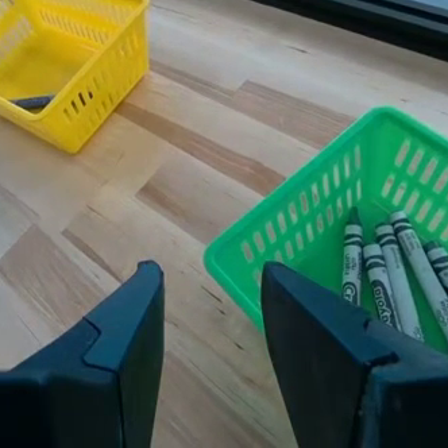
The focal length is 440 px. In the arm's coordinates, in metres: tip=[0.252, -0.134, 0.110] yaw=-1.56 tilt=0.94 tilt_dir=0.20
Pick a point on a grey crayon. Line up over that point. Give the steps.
Grey crayon: pixel (443, 265)
Where the gripper would land: (264, 373)
Offset right in the picture ≈ 0.089 m
Offset up in the picture ≈ 0.042 m
Picture right, in the arm's axes = (cos(yaw), sin(yaw)) = (cos(-1.56), sin(-1.56)) = (0.011, -1.000)
Picture up, in the arm's axes = (-sin(yaw), cos(yaw)) = (1.000, 0.011)
Move = offset right · picture right + offset up · picture up = 0.089 · (0.011, -1.000) + 0.042 · (1.000, 0.011) = (0.043, -0.089) m
New position = tip + move = (0.252, -0.134) + (0.043, -0.089) = (0.295, -0.223) m
Length of the move = √(0.043² + (-0.089)²) = 0.099 m
Lined up before the move (within 0.02 m)? 0.099 ≥ 0.02, so no
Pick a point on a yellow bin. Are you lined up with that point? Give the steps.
Yellow bin: pixel (41, 35)
Where the gripper would land: (264, 373)
Offset right in the picture ≈ -0.159 m
Offset up in the picture ≈ 0.280 m
Picture right, in the arm's axes = (cos(yaw), sin(yaw)) = (cos(-1.56), sin(-1.56)) = (0.011, -1.000)
Picture up, in the arm's axes = (-sin(yaw), cos(yaw)) = (1.000, 0.011)
Move = offset right · picture right + offset up · picture up = -0.159 · (0.011, -1.000) + 0.280 · (1.000, 0.011) = (0.278, 0.162) m
New position = tip + move = (0.252, -0.134) + (0.278, 0.162) = (0.530, 0.028) m
Length of the move = √(0.278² + 0.162²) = 0.322 m
Lined up (within 0.02 m)? 0.322 ≥ 0.02, so no
